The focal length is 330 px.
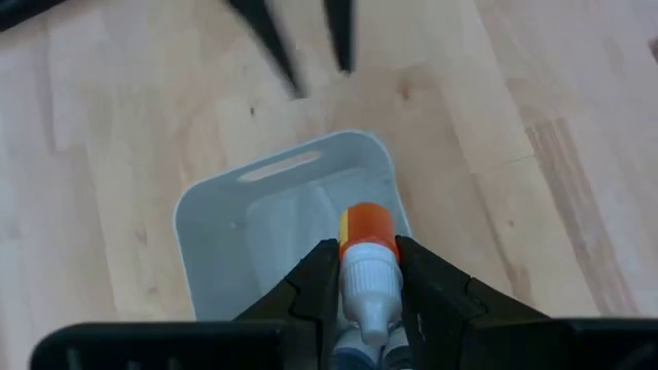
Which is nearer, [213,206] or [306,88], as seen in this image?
[213,206]

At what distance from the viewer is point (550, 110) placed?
237 mm

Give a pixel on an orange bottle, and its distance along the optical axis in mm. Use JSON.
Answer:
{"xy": [367, 258], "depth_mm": 83}

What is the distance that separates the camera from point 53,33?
34.6 centimetres

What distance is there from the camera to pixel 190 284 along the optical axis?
0.199m

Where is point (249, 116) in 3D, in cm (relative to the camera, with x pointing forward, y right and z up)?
(28.9, -7.2, 6.2)

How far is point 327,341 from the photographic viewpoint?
2.86 inches

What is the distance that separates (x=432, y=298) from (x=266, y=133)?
0.774 feet

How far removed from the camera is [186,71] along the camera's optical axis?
1.007ft

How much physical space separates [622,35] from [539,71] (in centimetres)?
5.7

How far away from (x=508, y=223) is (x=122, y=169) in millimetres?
336

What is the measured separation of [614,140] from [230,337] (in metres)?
0.285

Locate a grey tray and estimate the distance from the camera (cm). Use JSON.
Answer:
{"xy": [221, 242], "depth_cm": 24.5}

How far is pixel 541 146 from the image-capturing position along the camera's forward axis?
9.31 inches

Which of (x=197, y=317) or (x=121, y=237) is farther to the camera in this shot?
(x=121, y=237)

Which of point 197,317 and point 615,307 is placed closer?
point 197,317

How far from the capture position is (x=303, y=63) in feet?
0.926

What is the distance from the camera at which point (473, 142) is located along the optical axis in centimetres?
24.7

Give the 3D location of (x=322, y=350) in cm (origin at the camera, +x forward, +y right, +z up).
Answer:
(6.7, -0.2, -3.3)
